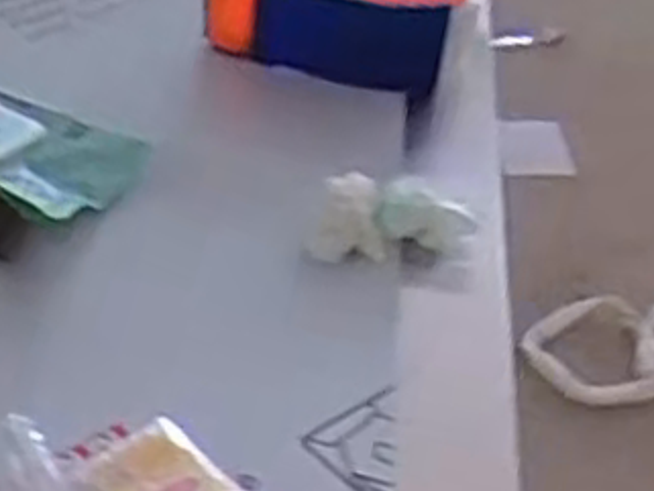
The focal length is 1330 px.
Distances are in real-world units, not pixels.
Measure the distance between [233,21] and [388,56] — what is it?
0.100 meters

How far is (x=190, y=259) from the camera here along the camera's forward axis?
0.697 meters

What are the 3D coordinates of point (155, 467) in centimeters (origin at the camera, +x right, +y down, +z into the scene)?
(-7.0, 9.1, 54.3)

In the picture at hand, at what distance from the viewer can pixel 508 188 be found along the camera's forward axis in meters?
1.448

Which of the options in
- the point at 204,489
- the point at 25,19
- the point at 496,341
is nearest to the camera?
the point at 204,489

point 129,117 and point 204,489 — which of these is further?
point 129,117

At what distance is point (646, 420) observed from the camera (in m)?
1.256

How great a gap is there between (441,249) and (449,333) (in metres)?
0.045

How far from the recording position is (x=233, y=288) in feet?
2.300

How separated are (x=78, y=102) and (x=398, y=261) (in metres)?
0.303

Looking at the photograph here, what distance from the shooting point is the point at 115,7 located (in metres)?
0.882

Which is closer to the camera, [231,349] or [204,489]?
[204,489]

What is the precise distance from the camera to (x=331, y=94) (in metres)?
0.823

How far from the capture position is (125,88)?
2.895 ft

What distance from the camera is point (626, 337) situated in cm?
140.1

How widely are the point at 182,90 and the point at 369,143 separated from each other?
128mm

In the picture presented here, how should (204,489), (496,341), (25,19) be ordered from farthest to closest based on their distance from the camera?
(25,19) > (496,341) > (204,489)

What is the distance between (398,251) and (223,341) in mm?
104

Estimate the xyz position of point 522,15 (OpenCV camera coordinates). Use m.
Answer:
(0.251, -0.302, 1.832)

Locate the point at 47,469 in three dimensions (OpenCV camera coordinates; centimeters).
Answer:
(-12.0, 9.7, 56.1)

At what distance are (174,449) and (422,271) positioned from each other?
20.1cm

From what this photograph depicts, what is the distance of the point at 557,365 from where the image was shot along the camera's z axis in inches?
53.02
